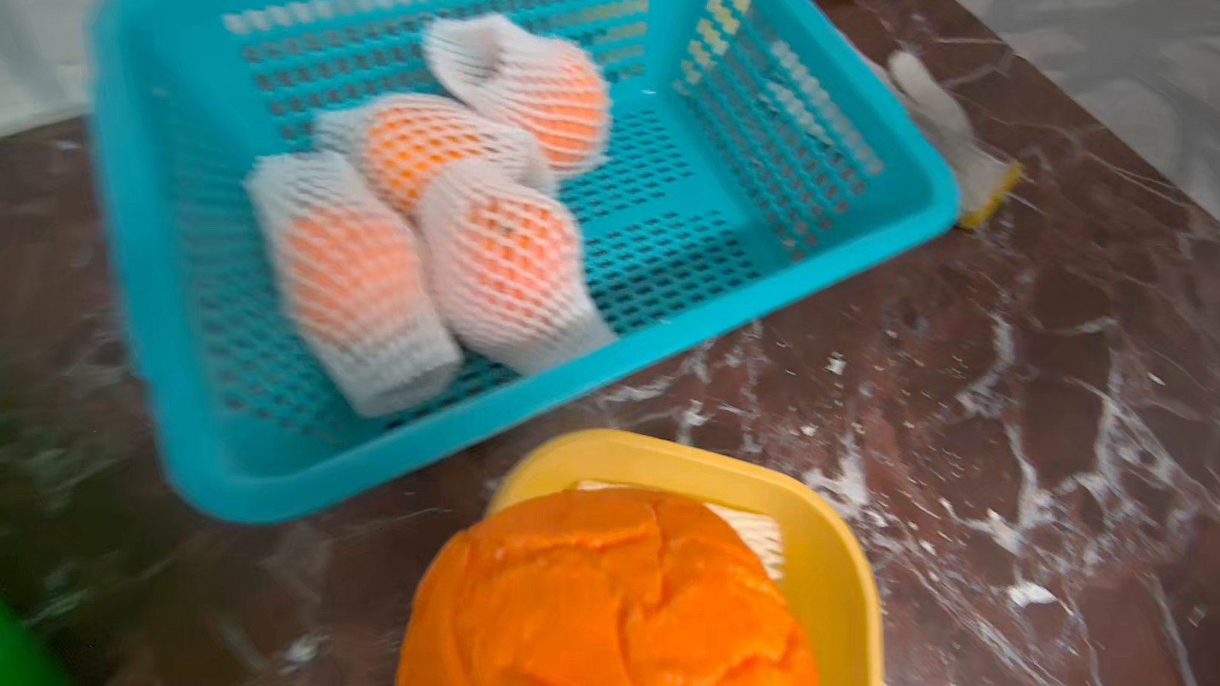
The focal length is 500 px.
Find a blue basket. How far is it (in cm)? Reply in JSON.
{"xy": [770, 180], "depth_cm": 33.4}
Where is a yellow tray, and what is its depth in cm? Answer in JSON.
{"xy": [830, 589], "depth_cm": 22.0}
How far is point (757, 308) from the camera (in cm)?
20.7
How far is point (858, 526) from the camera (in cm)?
28.7
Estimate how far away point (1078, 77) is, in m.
0.527
